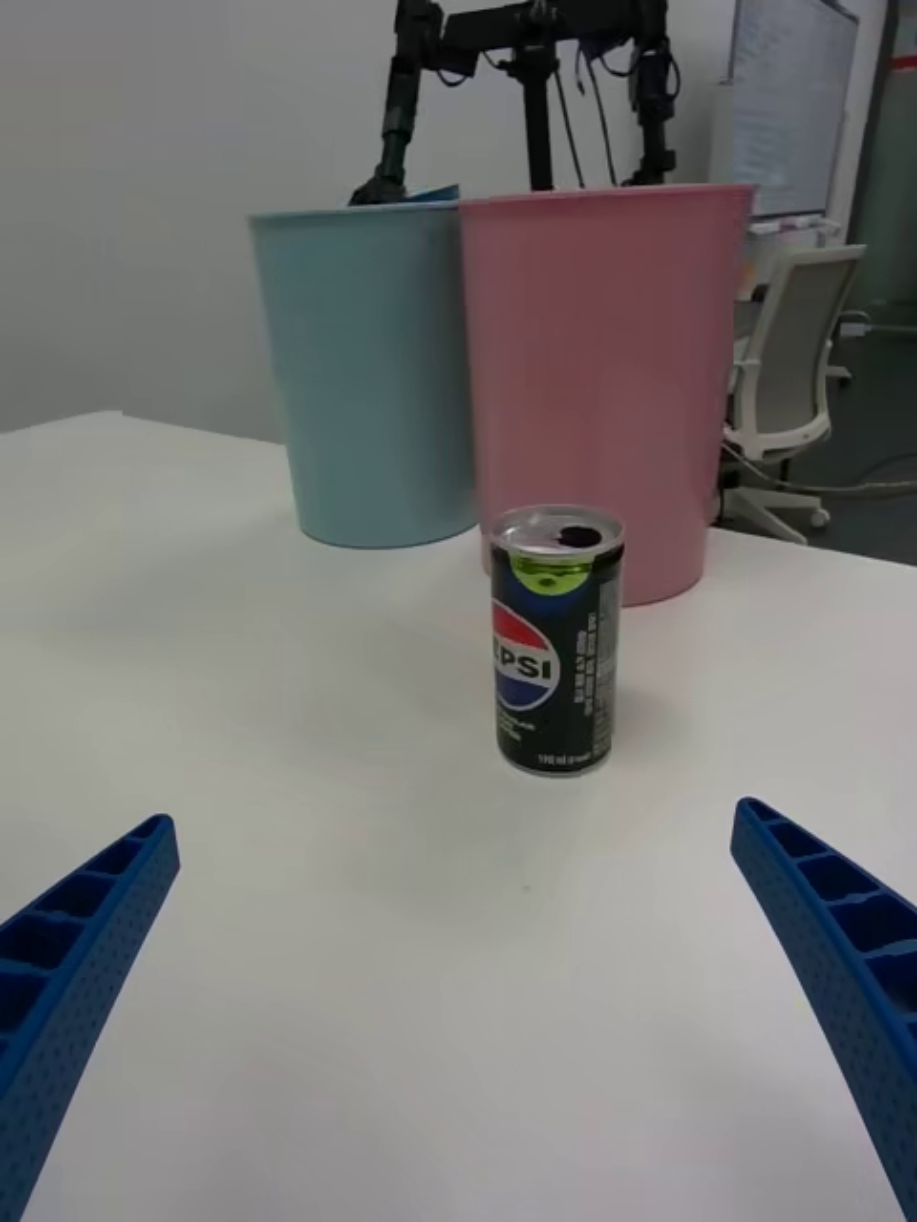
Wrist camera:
Prompt: Jaw opening for the can?
[a] 2 centimetres
[b] 5 centimetres
[c] 8 centimetres
[d] 3 centimetres
Response: [b] 5 centimetres

Prompt: What's the distance to the can from the camera position?
[a] 3 centimetres
[b] 28 centimetres
[c] 13 centimetres
[d] 6 centimetres
Response: [b] 28 centimetres

Prompt: Determine the length of the can.
[a] 3 centimetres
[b] 11 centimetres
[c] 6 centimetres
[d] 22 centimetres
Response: [b] 11 centimetres

